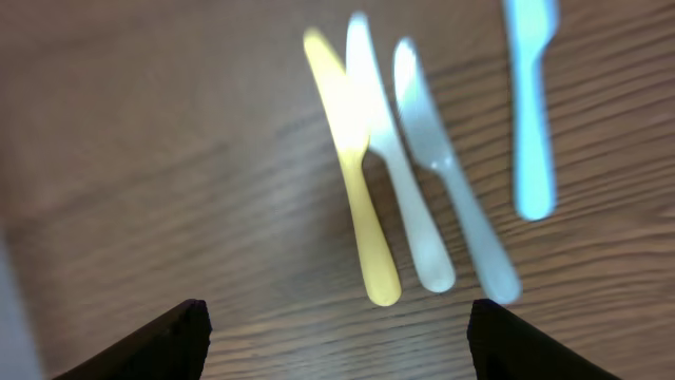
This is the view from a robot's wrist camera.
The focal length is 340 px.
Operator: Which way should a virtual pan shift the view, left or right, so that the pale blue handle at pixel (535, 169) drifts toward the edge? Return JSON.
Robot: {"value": "left"}
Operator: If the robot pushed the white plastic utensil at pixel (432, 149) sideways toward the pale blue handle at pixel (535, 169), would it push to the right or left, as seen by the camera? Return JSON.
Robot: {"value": "right"}
